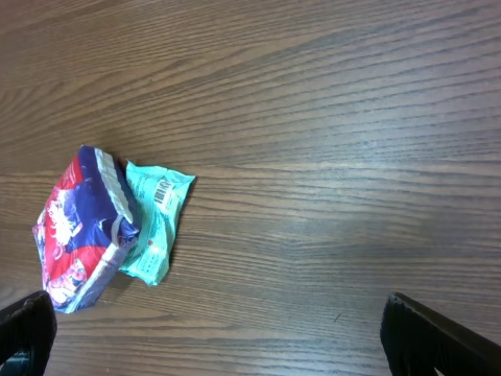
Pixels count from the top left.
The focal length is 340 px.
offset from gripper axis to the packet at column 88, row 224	4.9 in to the left and 3.7 in down
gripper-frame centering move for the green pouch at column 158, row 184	2.5 in to the left and 3.0 in down
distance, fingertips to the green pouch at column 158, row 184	10.8 in
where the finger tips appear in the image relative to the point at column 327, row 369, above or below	above
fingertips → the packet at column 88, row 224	10.2 in
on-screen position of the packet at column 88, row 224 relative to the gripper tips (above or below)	above
